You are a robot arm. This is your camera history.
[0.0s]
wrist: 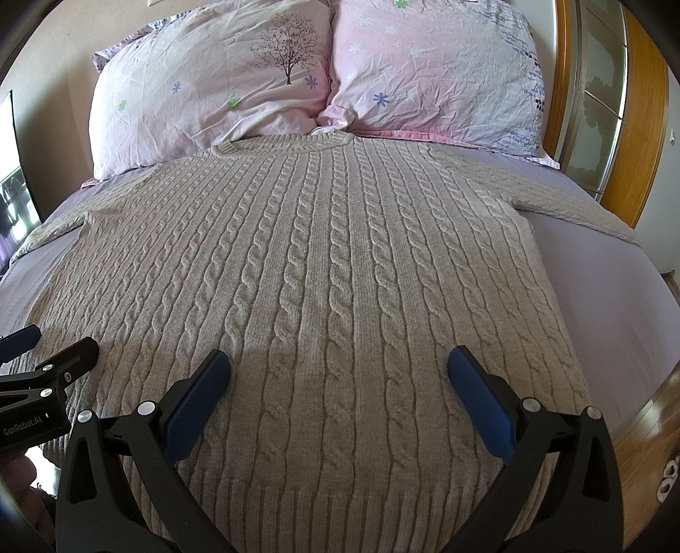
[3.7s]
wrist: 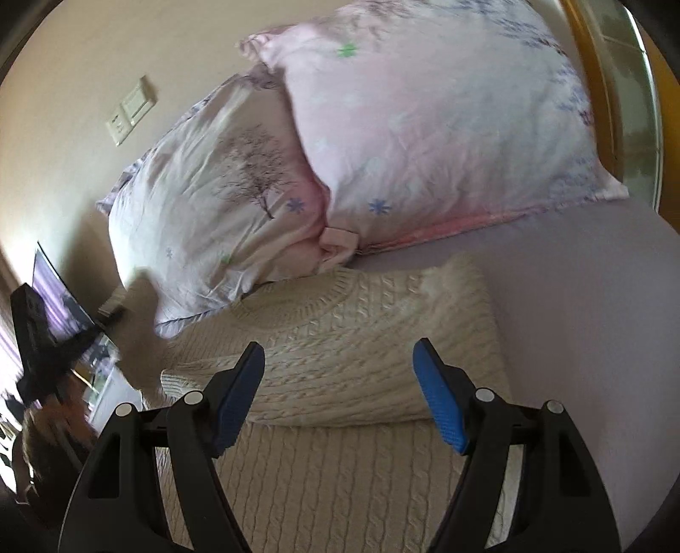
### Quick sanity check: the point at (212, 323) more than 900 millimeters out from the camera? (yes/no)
no

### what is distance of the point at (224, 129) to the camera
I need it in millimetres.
As far as I can tell, the point at (224, 129) is 295 millimeters from the camera.

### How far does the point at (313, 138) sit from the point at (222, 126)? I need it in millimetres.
The vector from the point at (222, 126) to the point at (313, 138) has a length of 135 millimeters.

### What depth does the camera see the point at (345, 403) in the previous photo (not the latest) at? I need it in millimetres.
The estimated depth of the point at (345, 403) in the previous photo (not the latest) from the camera is 99 millimeters.

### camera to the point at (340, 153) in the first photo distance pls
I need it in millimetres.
The z-distance from the camera to the point at (340, 153) in the first photo is 308 millimeters.

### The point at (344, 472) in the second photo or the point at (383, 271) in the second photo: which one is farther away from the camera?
In terms of distance to the camera, between the point at (344, 472) in the second photo and the point at (383, 271) in the second photo the larger belongs to the point at (383, 271) in the second photo.

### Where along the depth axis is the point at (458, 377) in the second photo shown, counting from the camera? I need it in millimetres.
Looking through the camera, the point at (458, 377) in the second photo shown is about 82 millimeters away.

